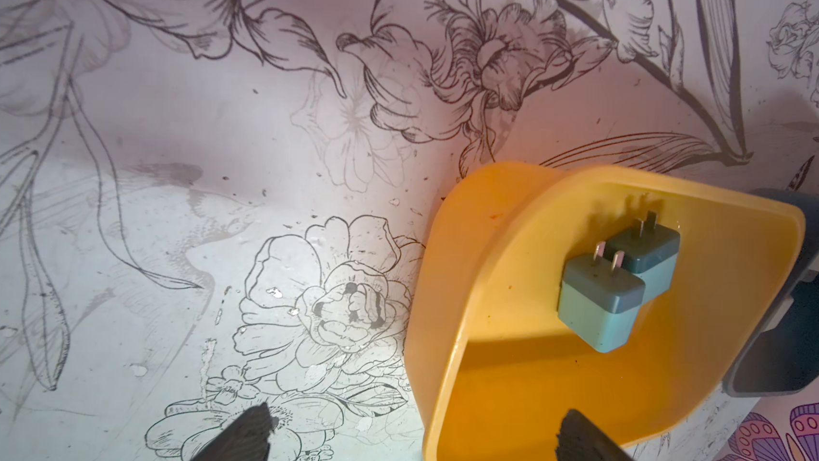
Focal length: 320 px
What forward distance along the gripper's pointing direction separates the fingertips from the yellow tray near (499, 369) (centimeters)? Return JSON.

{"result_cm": 10.9}

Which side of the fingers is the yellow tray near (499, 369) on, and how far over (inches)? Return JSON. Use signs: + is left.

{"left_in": -2.4}

